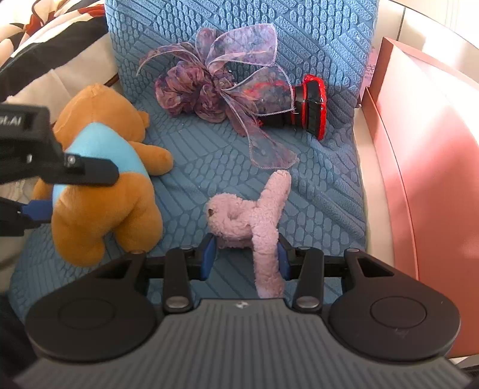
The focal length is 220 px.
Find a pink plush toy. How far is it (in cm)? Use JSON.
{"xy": [240, 223], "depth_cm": 12.8}
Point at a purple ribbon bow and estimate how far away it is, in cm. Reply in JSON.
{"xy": [198, 85], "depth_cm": 23.6}
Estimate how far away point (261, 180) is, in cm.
19.9
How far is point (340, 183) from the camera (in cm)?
19.2
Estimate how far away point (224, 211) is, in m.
0.135
